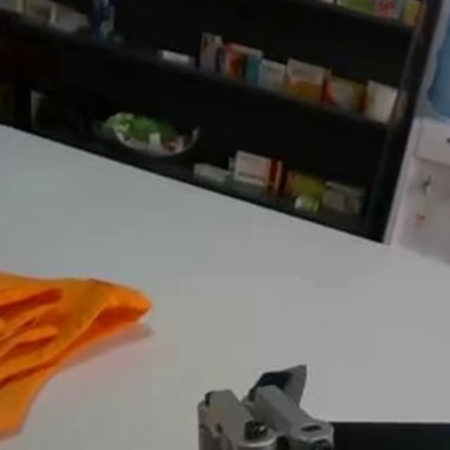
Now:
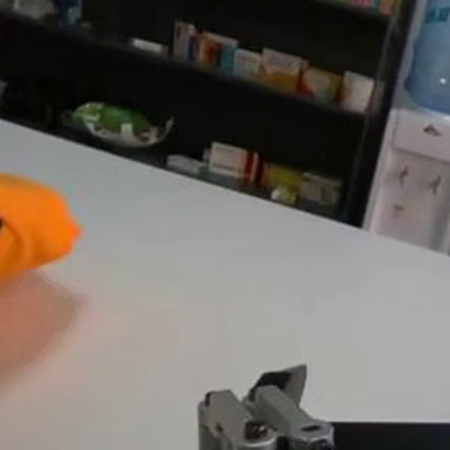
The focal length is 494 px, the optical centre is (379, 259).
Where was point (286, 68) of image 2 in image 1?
[310, 78]
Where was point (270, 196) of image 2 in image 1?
[293, 205]
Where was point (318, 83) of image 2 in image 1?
[341, 93]
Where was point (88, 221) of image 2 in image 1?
[119, 239]
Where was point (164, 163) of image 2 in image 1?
[191, 172]
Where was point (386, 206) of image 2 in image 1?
[408, 216]
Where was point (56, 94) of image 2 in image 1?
[88, 104]
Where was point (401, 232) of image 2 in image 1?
[423, 242]
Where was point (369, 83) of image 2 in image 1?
[392, 93]
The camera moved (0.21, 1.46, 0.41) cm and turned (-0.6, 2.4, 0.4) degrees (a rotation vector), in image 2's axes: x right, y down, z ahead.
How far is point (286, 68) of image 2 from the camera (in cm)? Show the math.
Same point in image 1: (310, 78)
Lens distortion: small
With the camera's turn undone = (310, 78) rotated by (0.6, -2.4, -0.4) degrees = (287, 71)
Shift in y = 71 − 68 = 3 px, too small to triangulate
Estimated depth ≈ 177.2 cm
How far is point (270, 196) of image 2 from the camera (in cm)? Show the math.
Same point in image 1: (293, 205)
Lens distortion: small
With the camera's turn undone = (293, 205) rotated by (0.6, -2.4, -0.4) degrees = (271, 200)
Shift in y = 200 − 196 = 4 px, too small to triangulate
Estimated depth ≈ 181.6 cm
